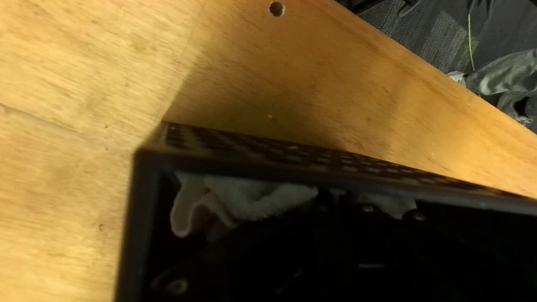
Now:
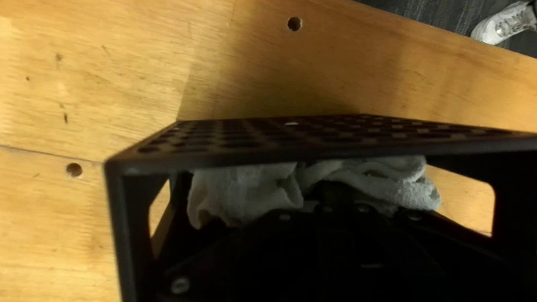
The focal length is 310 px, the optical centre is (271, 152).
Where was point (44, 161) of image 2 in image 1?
out of view
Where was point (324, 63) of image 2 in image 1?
[299, 57]
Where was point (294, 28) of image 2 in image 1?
[276, 14]
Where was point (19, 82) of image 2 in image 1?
out of view
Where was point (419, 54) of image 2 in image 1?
[390, 71]
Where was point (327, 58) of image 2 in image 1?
[303, 53]
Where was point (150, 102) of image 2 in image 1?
[97, 52]
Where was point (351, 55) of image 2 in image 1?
[326, 56]
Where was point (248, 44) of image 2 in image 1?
[225, 17]
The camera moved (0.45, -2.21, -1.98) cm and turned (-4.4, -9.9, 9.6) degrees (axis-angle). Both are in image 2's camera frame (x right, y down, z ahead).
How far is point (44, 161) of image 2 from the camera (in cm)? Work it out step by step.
Same point in image 1: out of view, so can't triangulate
Depth by eye ≈ 19.7 cm
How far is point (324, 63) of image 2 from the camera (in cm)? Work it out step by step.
Same point in image 1: (299, 57)
Lens distortion: small
Corrected for the turn = (299, 57) rotated by (4.4, 9.9, -9.6) degrees = (336, 19)
Disparity in y = 19 − 63 = -44 px
Pixels from centre = 19 − 152 = -133 px
Depth = (focal length × move down − pixels from centre × move ahead) / disparity = (310 × (-2.21) − (-133) × (-1.98)) / (-44) = (-685.1 − 263.34) / (-44) = -948.44 / (-44) = 21.6 cm
